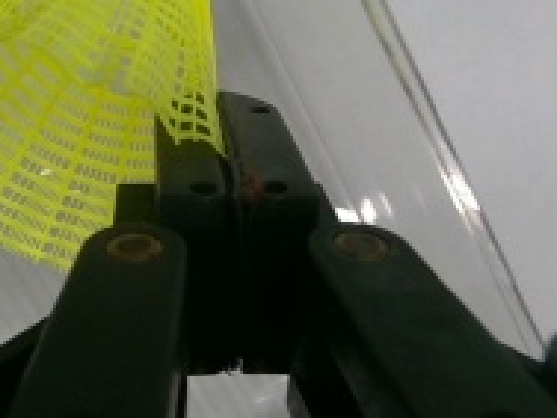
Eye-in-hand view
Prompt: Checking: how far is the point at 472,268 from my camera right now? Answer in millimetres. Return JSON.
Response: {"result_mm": 222}

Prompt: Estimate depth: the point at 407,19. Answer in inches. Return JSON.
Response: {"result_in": 7.9}

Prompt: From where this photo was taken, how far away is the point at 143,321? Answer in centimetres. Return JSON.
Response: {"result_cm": 6.6}

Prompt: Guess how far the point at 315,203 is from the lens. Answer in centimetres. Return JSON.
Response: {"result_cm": 8.9}

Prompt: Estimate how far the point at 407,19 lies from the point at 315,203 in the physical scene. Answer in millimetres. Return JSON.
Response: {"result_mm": 129}

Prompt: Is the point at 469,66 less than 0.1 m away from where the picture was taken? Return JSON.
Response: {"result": false}

